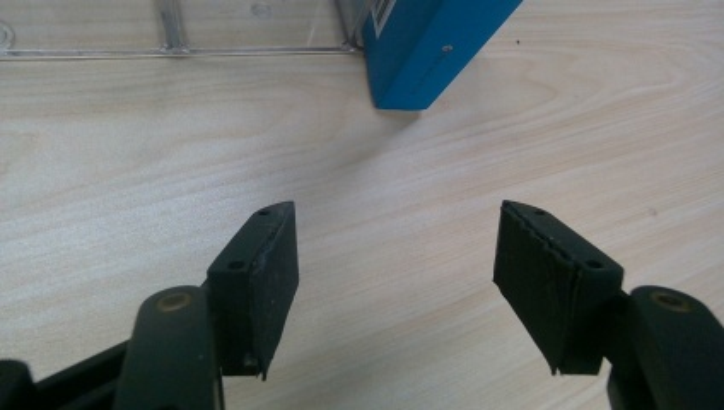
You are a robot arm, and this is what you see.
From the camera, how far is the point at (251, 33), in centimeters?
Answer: about 17.2 centimeters
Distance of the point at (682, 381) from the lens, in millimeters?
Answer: about 49 millimeters
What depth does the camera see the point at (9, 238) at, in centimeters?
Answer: about 12.5 centimeters
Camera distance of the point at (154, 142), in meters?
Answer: about 0.147 meters
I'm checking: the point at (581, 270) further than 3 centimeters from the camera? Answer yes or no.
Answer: yes
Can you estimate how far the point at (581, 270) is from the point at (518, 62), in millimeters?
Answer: about 187 millimeters
